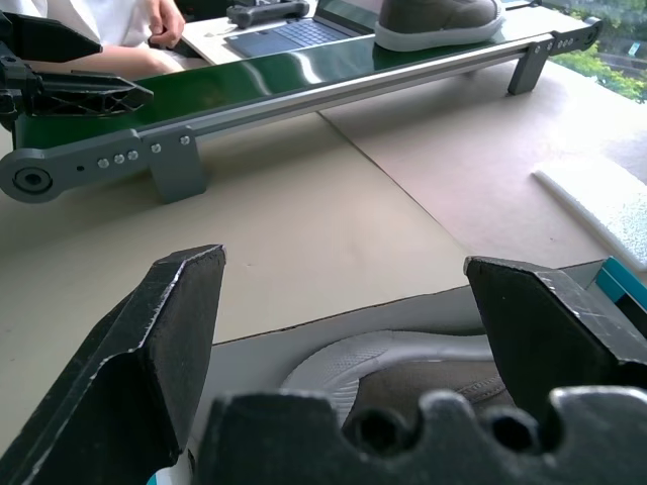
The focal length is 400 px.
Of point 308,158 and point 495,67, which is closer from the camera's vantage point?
point 308,158

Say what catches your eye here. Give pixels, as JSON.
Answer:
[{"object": "long green conveyor belt", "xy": [264, 86]}]

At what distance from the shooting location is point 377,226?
31.9 centimetres

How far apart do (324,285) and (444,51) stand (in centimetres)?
28.5

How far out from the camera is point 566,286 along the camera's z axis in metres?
0.072

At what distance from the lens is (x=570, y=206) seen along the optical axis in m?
0.343

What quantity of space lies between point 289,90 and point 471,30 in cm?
22.2

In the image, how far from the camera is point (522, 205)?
0.349 meters

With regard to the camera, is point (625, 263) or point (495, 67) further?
point (495, 67)

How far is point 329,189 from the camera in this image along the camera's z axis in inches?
13.84

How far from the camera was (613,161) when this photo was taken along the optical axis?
1.301 feet

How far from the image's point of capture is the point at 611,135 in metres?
0.427

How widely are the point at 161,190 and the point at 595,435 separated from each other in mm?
312

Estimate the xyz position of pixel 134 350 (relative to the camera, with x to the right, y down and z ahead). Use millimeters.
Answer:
(-26, 16, 57)

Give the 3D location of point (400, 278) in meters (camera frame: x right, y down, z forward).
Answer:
(0.055, 0.026, 0.274)

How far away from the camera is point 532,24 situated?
47.0 centimetres

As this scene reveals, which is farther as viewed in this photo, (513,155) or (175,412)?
(513,155)

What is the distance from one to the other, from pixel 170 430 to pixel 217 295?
3.8 cm
